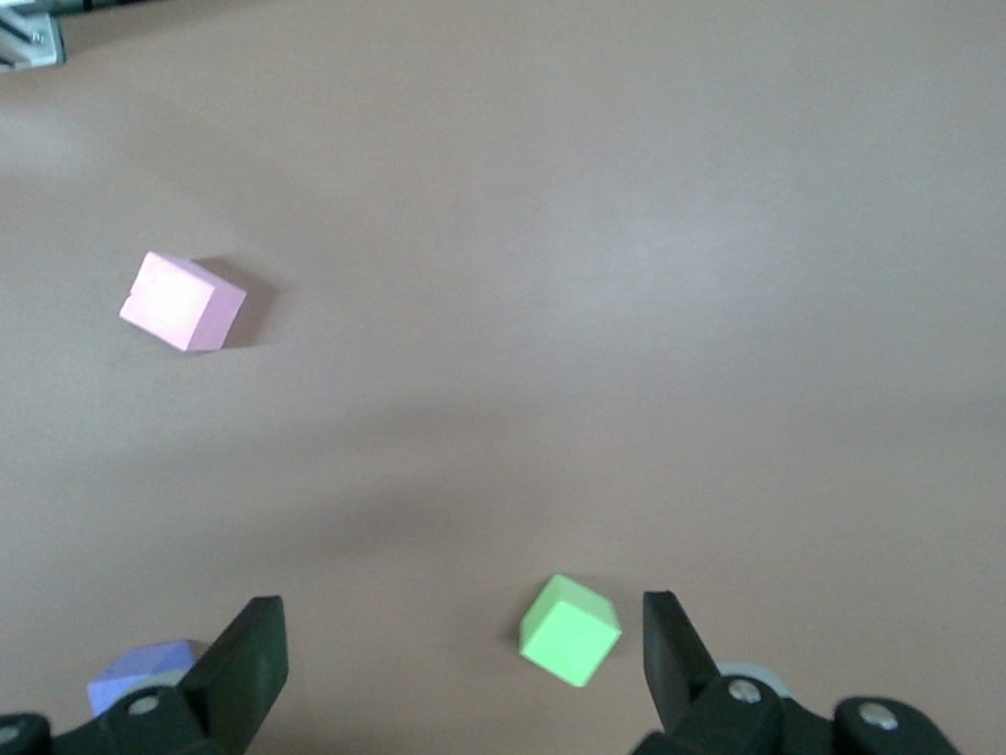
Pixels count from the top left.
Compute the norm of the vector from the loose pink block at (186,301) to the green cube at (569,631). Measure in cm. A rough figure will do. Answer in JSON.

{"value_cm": 42}

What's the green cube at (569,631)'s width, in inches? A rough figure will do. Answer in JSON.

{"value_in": 3}

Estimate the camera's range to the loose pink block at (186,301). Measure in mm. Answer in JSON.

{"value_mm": 493}

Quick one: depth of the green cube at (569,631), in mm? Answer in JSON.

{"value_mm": 515}

